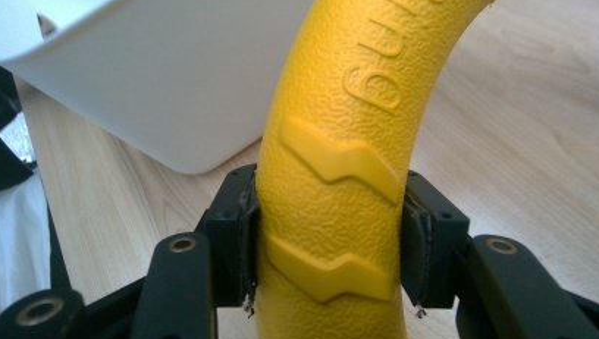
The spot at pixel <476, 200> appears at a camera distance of 193 mm.
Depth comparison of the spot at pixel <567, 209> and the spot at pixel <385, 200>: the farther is the spot at pixel <567, 209>.
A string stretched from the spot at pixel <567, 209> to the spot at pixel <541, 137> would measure 46 mm.
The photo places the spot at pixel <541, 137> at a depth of 197 mm.
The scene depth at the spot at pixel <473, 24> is 244 mm.
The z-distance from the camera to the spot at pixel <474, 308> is 67 mm.
